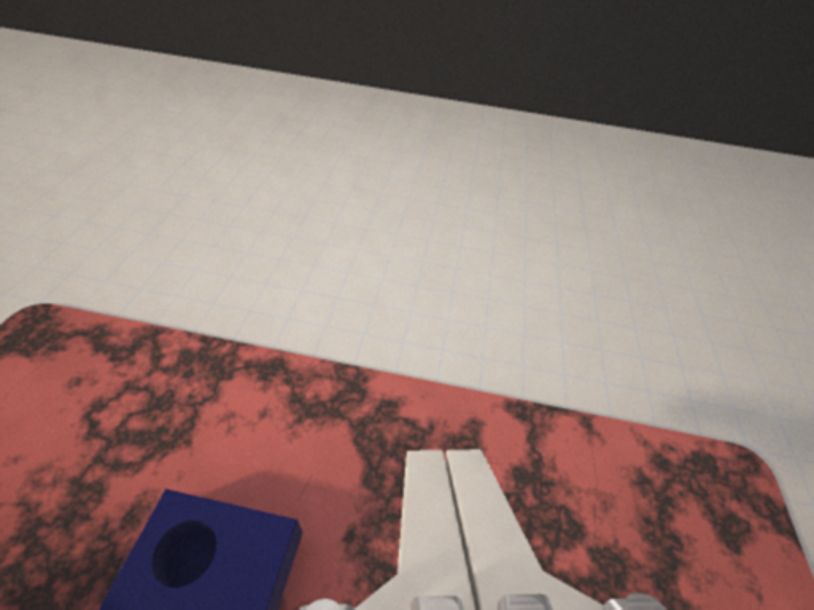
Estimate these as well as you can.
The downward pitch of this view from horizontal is 49 degrees.
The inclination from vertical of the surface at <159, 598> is 90 degrees.
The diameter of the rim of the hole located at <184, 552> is 19 mm.
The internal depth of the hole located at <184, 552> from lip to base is 13 mm.
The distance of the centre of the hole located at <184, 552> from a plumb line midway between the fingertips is 75 mm.
